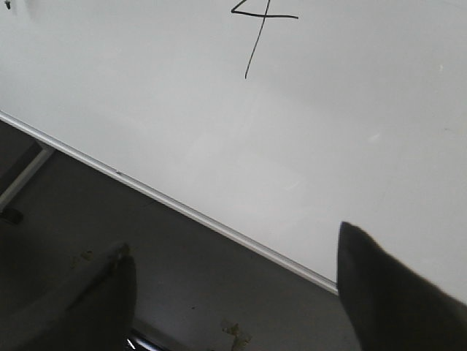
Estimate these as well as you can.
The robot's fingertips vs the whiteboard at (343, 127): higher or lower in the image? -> lower
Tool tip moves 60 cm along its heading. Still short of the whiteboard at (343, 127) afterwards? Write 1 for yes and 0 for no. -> 0
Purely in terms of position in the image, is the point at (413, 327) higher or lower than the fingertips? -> lower
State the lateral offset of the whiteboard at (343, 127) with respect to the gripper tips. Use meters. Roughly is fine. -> 0.12 m right
